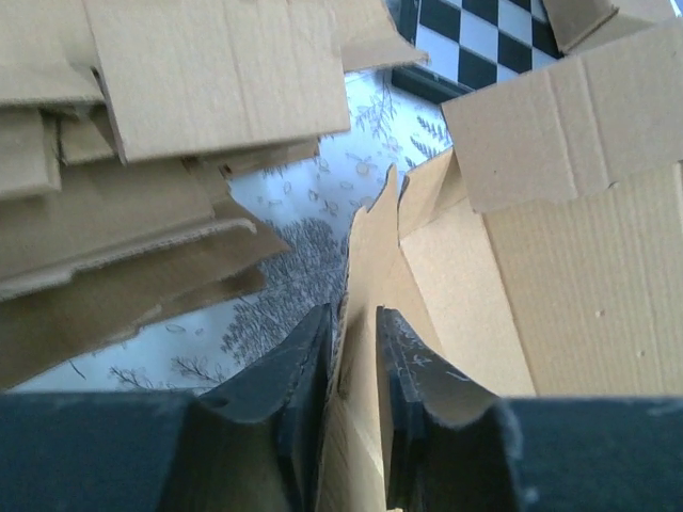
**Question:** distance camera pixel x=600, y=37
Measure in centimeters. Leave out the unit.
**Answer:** 36.2

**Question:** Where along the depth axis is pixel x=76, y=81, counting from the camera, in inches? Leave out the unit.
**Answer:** 6.5

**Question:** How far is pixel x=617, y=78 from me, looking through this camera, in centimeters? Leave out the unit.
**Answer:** 16.1

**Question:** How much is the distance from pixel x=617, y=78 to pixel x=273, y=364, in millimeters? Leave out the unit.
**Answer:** 158

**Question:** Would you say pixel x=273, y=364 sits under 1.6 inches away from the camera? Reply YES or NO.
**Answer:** NO

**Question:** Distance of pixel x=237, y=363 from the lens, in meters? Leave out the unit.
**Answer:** 0.233

